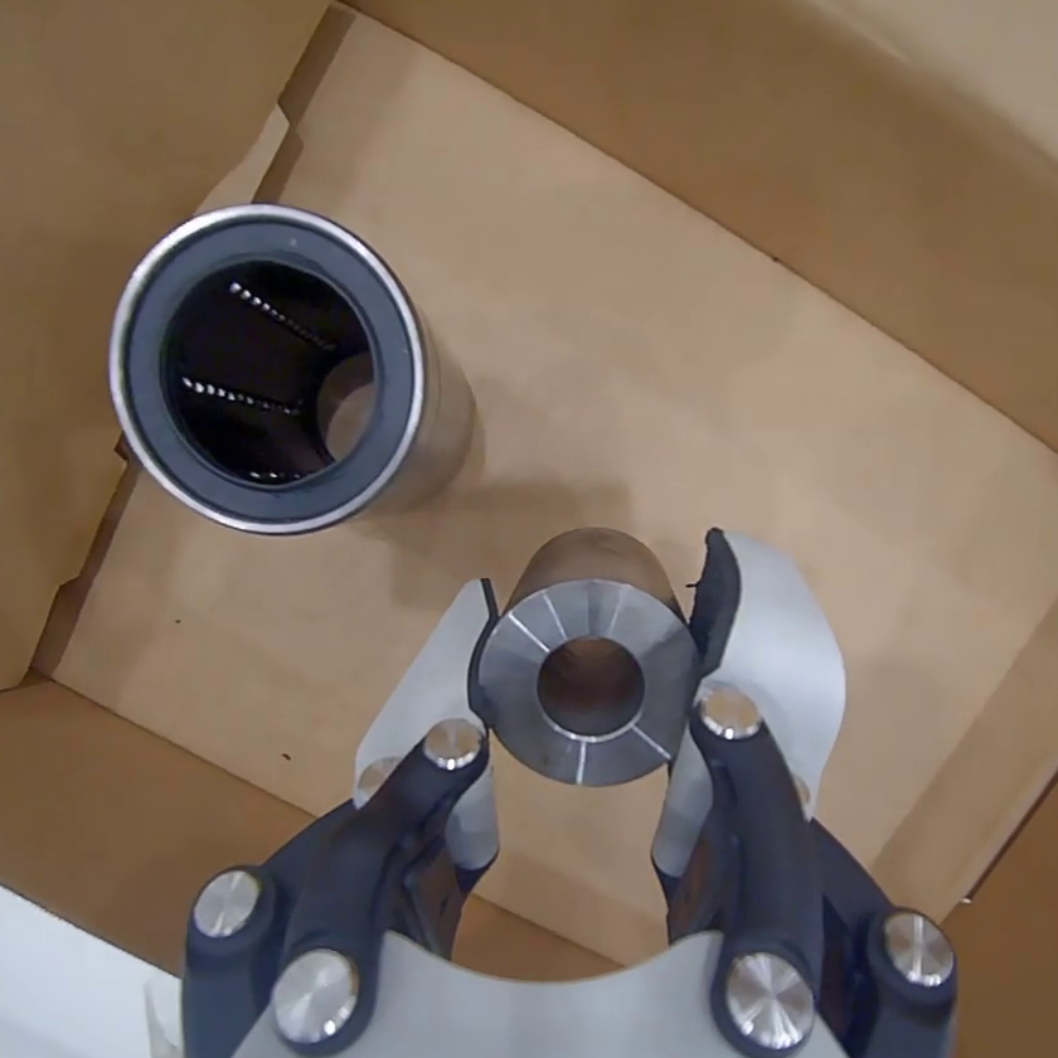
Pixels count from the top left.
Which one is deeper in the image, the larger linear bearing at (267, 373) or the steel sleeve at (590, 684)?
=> the larger linear bearing
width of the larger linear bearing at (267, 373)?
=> 5.1 cm
